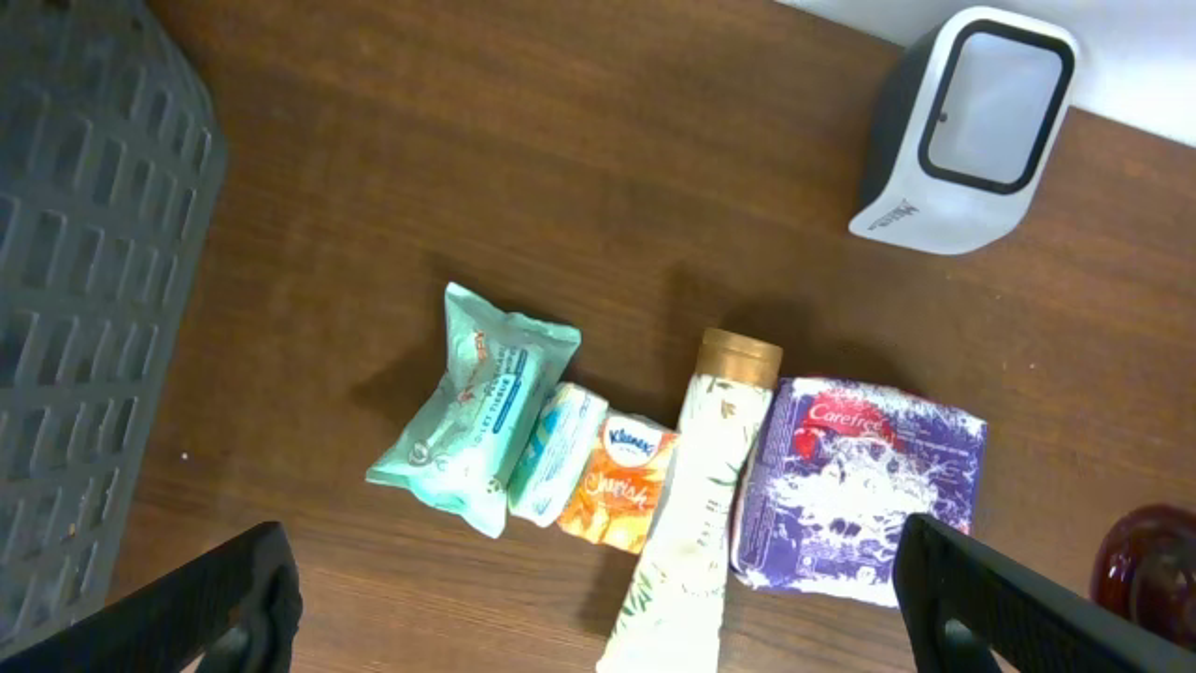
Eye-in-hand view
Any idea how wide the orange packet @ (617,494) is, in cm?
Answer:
4.5
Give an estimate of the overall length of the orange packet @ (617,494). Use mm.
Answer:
74
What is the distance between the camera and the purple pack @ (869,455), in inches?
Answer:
13.2
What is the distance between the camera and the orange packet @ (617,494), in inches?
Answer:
13.7
